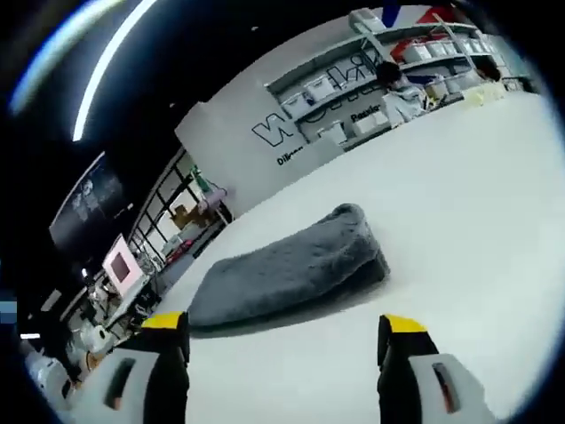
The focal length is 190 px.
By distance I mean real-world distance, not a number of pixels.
distance point (311, 325) to point (209, 227) - 289 centimeters
closer one (point (209, 227), point (356, 335)) - point (356, 335)
point (369, 109) depth from viewpoint - 233 centimeters
deeper of point (201, 172) and point (311, 325) - point (201, 172)
depth gap point (192, 337) vs point (366, 250) - 13 centimeters
Distance (point (366, 250), point (201, 172)) - 336 centimeters
